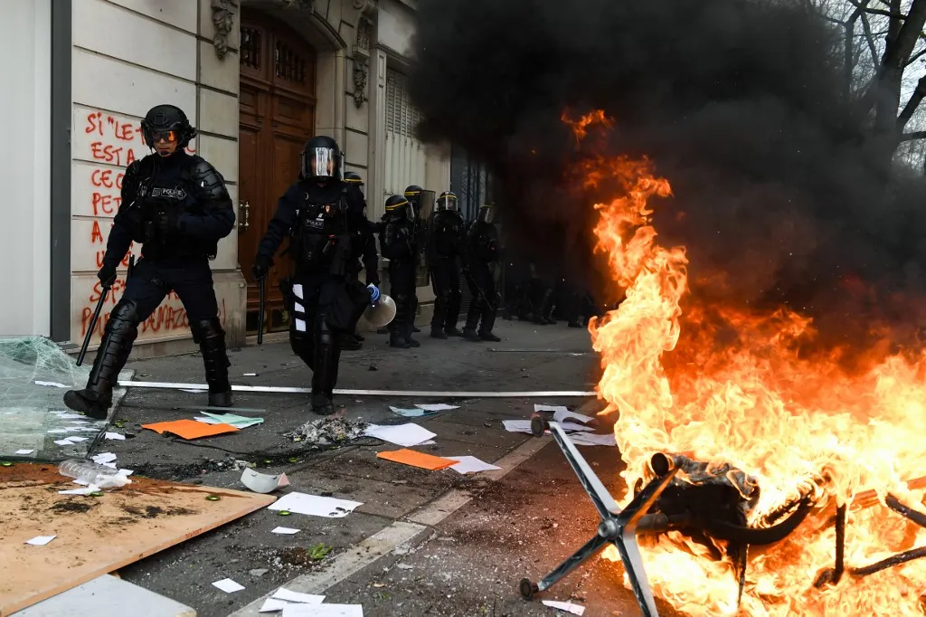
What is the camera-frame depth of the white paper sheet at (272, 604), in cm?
269.9
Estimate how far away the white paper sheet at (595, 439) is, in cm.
539.1
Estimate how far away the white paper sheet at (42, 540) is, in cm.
296.5
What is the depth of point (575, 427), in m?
5.748
